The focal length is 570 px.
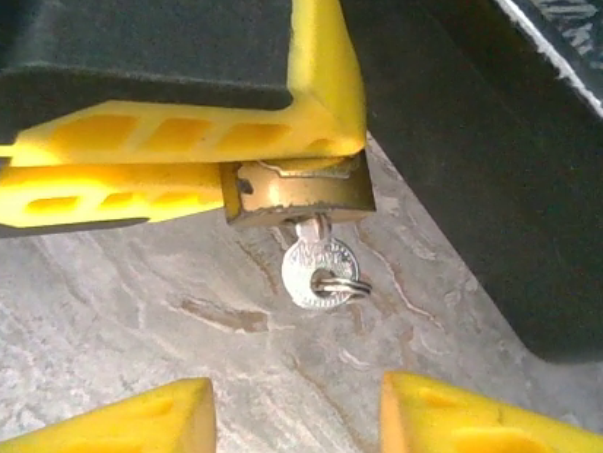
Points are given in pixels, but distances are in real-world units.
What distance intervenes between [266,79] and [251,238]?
0.310 feet

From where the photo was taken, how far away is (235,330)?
0.156m

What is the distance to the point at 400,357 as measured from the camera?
0.507ft

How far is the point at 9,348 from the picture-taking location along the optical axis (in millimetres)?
154

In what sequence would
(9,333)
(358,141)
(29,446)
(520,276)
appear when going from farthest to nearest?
(9,333)
(520,276)
(358,141)
(29,446)

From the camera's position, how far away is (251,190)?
0.329 ft

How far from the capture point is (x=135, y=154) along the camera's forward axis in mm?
80

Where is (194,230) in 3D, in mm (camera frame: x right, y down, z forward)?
(-31, 1, 163)

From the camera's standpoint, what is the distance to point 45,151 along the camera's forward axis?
0.072m

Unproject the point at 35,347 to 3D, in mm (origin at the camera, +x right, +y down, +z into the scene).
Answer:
(-72, 32, 154)

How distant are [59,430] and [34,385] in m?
0.089

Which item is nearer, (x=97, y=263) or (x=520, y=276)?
(x=520, y=276)

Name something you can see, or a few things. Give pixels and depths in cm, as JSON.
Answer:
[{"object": "brass padlock", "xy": [298, 192], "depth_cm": 10.2}]

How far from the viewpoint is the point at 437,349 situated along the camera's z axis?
0.155m

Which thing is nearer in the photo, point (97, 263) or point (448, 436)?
point (448, 436)

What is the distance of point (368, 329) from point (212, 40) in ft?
0.348

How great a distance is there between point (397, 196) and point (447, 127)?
4.2 cm

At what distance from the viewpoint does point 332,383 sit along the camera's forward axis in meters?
0.153
